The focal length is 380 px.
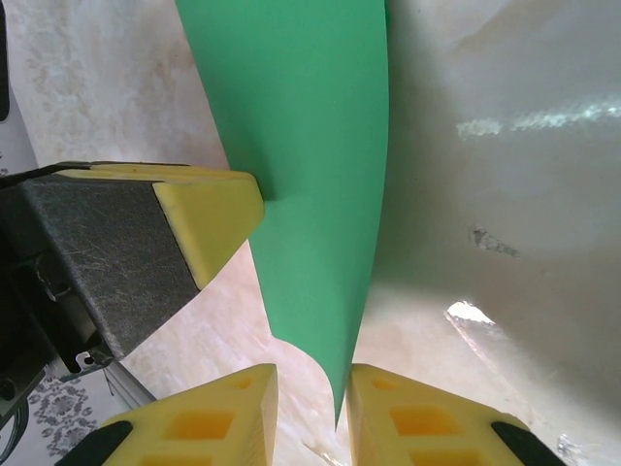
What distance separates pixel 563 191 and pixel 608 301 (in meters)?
0.023

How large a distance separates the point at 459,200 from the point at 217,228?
2.63 inches

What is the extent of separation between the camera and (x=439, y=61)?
0.086 meters

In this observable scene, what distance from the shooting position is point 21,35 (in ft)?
1.214

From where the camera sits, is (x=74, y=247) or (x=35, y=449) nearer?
(x=74, y=247)

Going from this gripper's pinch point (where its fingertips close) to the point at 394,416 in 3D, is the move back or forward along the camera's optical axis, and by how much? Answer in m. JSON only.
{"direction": "back", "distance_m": 0.024}

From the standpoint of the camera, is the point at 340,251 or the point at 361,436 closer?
the point at 361,436

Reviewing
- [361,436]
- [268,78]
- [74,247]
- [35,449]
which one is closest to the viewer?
[361,436]

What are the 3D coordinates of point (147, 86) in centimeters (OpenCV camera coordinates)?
(-8.6, -7.9, 19.9)

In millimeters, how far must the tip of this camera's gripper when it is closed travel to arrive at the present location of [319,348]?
56

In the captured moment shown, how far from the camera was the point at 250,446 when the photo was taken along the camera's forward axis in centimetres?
6.0

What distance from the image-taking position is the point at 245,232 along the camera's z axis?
0.124 metres

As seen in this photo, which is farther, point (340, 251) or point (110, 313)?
point (340, 251)

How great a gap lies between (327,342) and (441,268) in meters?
0.060

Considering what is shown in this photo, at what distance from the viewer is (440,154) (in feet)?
0.302

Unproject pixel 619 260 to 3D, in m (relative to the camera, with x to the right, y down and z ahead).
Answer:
(0.058, 0.004, 0.071)

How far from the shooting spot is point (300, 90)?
0.380 ft

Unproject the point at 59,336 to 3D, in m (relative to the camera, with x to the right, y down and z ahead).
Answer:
(-0.075, 0.030, 0.113)

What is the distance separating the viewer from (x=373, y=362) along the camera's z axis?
0.130 meters

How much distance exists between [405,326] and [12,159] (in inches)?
23.29

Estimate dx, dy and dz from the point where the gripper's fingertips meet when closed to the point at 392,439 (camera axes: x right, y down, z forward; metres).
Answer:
(0.012, -0.004, -0.034)

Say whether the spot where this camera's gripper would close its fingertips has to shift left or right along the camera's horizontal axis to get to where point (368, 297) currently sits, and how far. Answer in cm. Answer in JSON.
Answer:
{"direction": "right", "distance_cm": 1.8}

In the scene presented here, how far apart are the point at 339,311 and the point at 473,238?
0.057 metres

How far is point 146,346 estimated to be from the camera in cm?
36.0

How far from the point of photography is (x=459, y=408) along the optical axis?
6.8 centimetres

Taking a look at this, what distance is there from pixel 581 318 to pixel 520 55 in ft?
0.180

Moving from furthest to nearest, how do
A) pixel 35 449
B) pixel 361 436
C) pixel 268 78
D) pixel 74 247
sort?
pixel 35 449 > pixel 268 78 > pixel 74 247 > pixel 361 436
